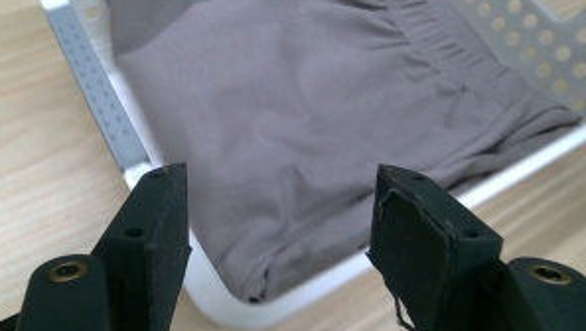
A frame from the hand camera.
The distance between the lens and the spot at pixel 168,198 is 9 centimeters.
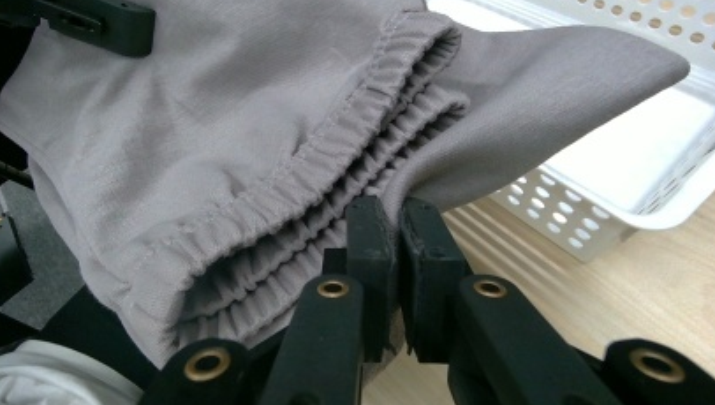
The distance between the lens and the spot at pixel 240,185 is 15 centimeters.
